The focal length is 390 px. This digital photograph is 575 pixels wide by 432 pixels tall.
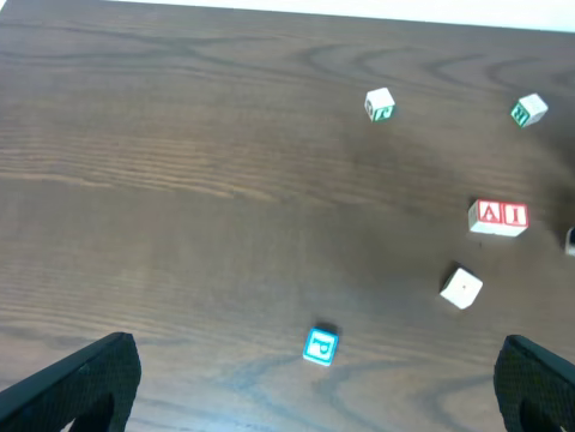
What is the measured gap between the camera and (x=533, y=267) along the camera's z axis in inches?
17.68

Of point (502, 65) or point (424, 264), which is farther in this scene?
point (502, 65)

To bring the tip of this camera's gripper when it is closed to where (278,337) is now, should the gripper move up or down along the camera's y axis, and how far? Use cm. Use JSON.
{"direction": "down", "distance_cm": 10.2}

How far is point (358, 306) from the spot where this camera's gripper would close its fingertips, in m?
0.364

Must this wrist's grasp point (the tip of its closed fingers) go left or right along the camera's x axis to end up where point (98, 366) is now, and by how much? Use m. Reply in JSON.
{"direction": "left", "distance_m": 0.044}

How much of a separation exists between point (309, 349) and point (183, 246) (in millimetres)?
200

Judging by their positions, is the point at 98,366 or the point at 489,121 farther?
the point at 489,121

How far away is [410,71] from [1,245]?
1.982ft

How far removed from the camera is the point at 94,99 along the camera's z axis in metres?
0.592

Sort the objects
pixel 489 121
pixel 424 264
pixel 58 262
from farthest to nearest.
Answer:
pixel 489 121
pixel 58 262
pixel 424 264

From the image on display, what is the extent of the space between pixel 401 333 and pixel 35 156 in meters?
0.535

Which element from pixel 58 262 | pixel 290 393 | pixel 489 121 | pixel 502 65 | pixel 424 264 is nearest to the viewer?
pixel 290 393

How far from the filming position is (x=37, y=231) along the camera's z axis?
1.666ft

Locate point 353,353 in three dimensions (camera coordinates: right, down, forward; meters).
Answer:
(0.074, 0.151, 0.424)

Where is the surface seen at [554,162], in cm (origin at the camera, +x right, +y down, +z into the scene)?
(36.4, -7.3, 50.4)

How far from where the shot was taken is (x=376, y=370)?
0.415 metres

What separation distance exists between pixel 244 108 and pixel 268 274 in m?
0.250

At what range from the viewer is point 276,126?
55.3cm

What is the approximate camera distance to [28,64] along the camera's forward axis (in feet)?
2.058

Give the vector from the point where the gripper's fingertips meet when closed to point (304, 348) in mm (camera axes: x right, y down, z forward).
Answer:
(14, 112, 333)

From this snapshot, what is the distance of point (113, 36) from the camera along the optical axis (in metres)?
0.644

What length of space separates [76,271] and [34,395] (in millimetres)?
469

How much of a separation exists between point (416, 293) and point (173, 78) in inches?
18.33

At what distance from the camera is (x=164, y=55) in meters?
0.621

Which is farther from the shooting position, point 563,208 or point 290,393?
point 563,208

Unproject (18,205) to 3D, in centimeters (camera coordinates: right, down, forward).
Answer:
(-34.7, -1.3, 52.4)

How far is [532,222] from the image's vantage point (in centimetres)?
47.2
